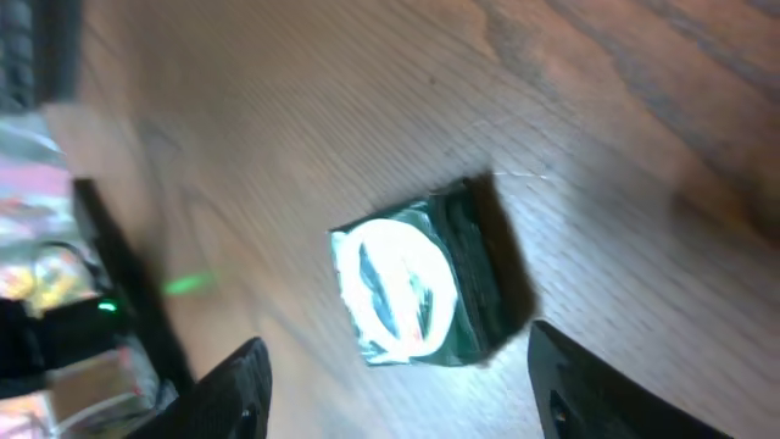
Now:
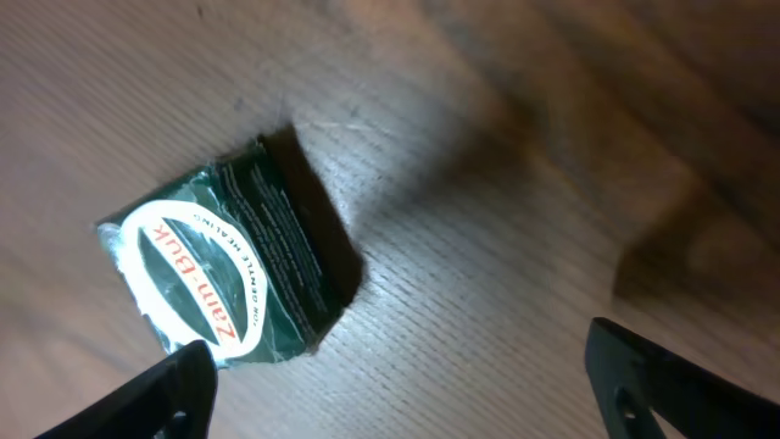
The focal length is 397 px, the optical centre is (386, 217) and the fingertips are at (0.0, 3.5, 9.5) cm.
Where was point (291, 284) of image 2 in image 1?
[477, 302]
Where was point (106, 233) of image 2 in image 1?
[336, 239]
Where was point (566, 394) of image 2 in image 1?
out of view
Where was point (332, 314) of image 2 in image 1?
[502, 336]
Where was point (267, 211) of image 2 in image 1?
[464, 239]
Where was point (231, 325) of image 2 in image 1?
[417, 329]
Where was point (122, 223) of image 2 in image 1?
[349, 233]
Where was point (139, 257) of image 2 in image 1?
[357, 261]
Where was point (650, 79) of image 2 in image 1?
out of view
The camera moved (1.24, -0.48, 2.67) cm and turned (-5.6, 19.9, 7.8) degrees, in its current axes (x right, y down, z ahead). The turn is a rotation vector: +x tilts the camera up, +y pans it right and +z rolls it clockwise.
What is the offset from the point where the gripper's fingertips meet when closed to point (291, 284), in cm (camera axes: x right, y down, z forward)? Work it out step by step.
Match in image 1: (477, 302)
Lens distortion: small
With the camera's turn undone = (477, 302) rotated by (5.6, -19.9, -7.8) degrees = (345, 257)
Disparity in x = 345 - 291 = 54 px
Pixels from centre = 345 - 386 = -41 px
Depth = (focal length * move right - pixels from centre * move ahead) / disparity = (397 * 1.24 - (-41) * 2.67) / 54 = (492.28 - (-109.47)) / 54 = 601.75 / 54 = 11.1 cm
Right of the camera = (x - centre x) * depth / focal length = (291 - 386) * 11.1 / 397 = -2.7 cm
Down from the camera = (y - centre y) * depth / focal length = (284 - 217) * 11.1 / 397 = 1.9 cm
Offset = (right, down, depth) - fingertips = (-2.7, 1.9, 11.1) - (0.0, 3.5, 9.5) = (-2.7, -1.6, 1.6) cm
Between the fingers? no
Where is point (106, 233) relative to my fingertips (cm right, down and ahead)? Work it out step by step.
Match in image 1: (336, 239)
Lens distortion: small
With the camera's turn undone = (336, 239) rotated by (5.6, -19.9, -7.8) degrees = (185, 218)
Disparity in x = 185 - 106 = 79 px
Pixels from centre = 185 - 386 = -201 px
Depth = (focal length * move right - pixels from centre * move ahead) / disparity = (397 * 1.24 - (-201) * 2.67) / 79 = (492.28 - (-536.67)) / 79 = 1028.95 / 79 = 13.0 cm
Right of the camera = (x - centre x) * depth / focal length = (106 - 386) * 13.0 / 397 = -9.2 cm
Down from the camera = (y - centre y) * depth / focal length = (233 - 217) * 13.0 / 397 = 0.5 cm
Offset = (right, down, depth) - fingertips = (-9.2, 0.5, 13.0) - (0.0, 3.5, 9.5) = (-9.2, -3.0, 3.5) cm
Between the fingers? no
